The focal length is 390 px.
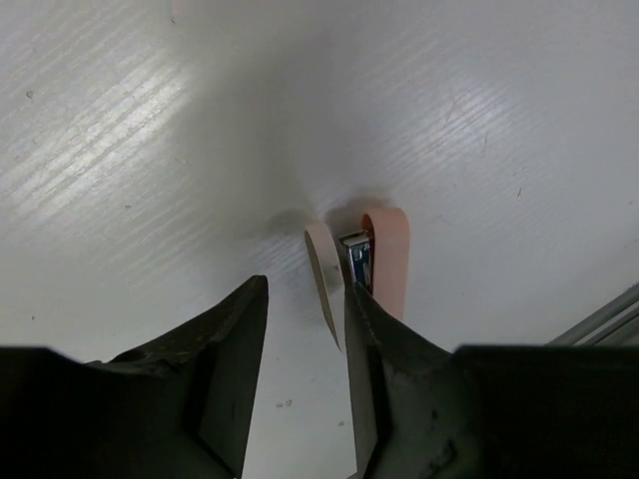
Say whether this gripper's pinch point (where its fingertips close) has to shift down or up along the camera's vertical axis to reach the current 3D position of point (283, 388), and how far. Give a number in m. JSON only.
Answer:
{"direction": "down", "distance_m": 0.062}

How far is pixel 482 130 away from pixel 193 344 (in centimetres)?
15.4

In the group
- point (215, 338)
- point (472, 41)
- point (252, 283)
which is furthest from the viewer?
point (472, 41)

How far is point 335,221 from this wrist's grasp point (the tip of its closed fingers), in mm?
40

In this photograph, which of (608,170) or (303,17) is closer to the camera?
(303,17)

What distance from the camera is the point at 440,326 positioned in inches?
8.56

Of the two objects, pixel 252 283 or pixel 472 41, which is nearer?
pixel 252 283

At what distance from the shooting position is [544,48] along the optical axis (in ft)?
0.543

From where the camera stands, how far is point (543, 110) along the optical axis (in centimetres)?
17.8

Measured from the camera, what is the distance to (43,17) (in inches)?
4.88

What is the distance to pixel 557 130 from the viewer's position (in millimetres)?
183

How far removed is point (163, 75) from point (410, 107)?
97 millimetres

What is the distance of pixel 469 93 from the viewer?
0.546 ft

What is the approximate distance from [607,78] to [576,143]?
1.18 inches

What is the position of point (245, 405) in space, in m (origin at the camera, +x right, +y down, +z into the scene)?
(-0.021, 0.046, 0.111)

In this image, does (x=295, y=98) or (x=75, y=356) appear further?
(x=75, y=356)

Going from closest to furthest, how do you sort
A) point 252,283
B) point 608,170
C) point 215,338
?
point 215,338, point 252,283, point 608,170

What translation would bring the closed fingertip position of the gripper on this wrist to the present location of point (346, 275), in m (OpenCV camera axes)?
(0.018, -0.002, 0.023)

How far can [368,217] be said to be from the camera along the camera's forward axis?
0.167 meters

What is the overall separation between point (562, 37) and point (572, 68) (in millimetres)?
15

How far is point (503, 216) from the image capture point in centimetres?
19.7

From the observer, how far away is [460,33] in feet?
0.510

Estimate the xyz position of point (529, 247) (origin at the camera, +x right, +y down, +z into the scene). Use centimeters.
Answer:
(11.3, 0.3, 20.9)

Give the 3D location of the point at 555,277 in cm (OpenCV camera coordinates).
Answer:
(13.5, 2.0, 22.3)

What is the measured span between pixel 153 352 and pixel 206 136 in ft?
0.317

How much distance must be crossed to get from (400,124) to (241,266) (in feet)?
0.304

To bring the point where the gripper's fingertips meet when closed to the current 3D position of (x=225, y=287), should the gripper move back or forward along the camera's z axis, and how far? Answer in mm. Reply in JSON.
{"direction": "forward", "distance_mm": 28}
